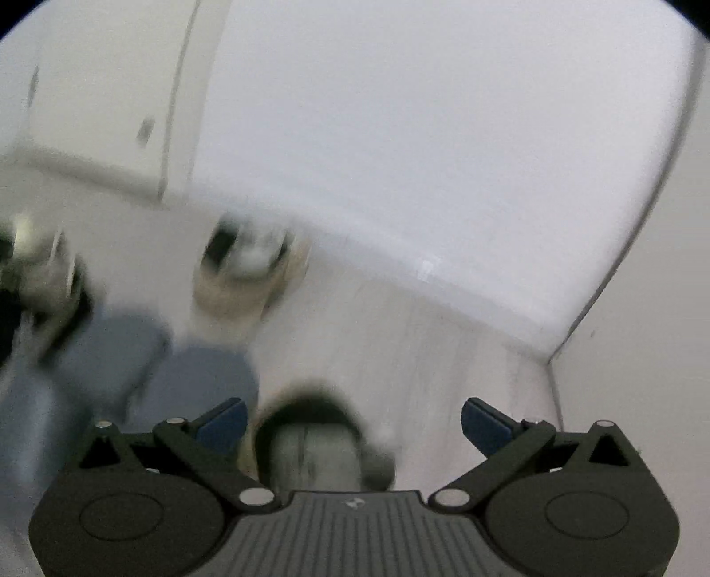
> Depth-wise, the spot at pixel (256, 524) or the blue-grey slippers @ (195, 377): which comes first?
The spot at pixel (256, 524)
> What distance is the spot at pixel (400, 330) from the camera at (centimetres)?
Approx. 47.3 centimetres
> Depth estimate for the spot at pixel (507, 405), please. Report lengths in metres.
Approx. 0.406 metres
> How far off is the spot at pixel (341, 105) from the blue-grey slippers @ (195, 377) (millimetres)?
Approx. 411 millimetres
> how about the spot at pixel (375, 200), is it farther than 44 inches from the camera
Nope
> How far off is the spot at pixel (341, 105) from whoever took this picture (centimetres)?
Approx. 41.6 centimetres
